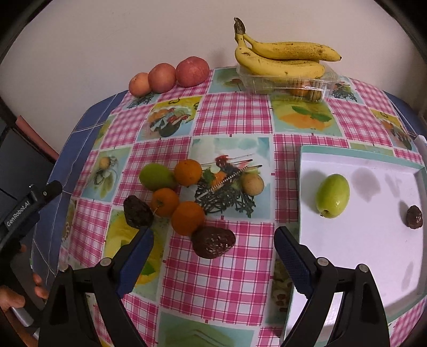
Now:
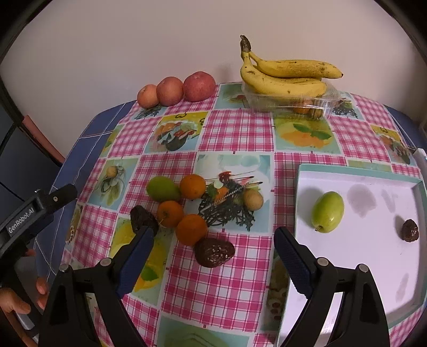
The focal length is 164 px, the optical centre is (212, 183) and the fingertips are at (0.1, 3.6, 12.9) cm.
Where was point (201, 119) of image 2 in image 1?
[195, 103]
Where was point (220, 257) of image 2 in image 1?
[219, 246]
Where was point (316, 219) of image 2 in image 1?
[321, 204]
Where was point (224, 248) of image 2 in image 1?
[224, 237]
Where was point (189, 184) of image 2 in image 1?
[184, 170]
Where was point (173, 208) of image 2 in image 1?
[168, 196]
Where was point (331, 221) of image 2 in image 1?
[337, 205]
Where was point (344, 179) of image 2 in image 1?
[347, 162]
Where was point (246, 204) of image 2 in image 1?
[246, 188]
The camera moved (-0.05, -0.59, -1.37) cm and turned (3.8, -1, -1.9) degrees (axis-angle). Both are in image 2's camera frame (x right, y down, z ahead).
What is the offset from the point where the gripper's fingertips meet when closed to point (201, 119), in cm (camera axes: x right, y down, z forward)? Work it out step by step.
Same point in image 1: (195, 103)
Lens distortion: small
Corrected for the turn = (195, 103) rotated by (-3.8, 1, 1.9) degrees = (201, 116)
Disparity in y = 116 - 119 = -3 px, too small to triangulate
Depth ≈ 31.3 cm
Right of the camera ≈ -2.2 cm
Down from the camera ≈ -12.9 cm
From the fingertips = (right, down, depth) - fingertips = (-2.2, -12.9, 31.3) - (0.1, 3.6, 12.9) = (-2.3, -16.5, 18.4) cm
Between the fingers? no
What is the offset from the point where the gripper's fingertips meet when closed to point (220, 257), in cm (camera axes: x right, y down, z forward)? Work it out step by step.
Same point in image 1: (219, 246)
Lens distortion: small
Corrected for the turn = (219, 246) rotated by (-3.8, 1, 1.9) degrees = (220, 259)
Disparity in y = 259 - 257 = 2 px, too small to triangulate
Depth ≈ 16.2 cm
Right of the camera ≈ 0.8 cm
Down from the camera ≈ 7.8 cm
From the fingertips = (right, down, depth) - fingertips = (0.8, 7.8, 16.2) - (0.1, 3.6, 12.9) = (0.7, 4.2, 3.3) cm
Between the fingers? no
